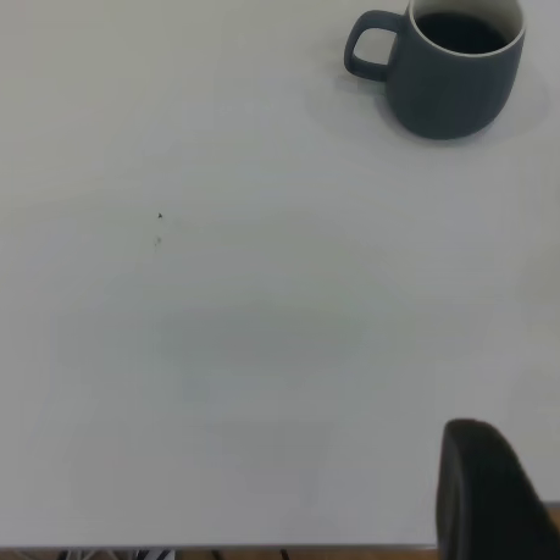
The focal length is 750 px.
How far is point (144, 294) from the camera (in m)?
0.53
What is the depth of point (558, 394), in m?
0.49
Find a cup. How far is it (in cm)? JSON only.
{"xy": [448, 73], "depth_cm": 52.3}
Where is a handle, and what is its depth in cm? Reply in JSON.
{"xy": [375, 18], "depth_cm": 55.5}
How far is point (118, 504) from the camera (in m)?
0.46
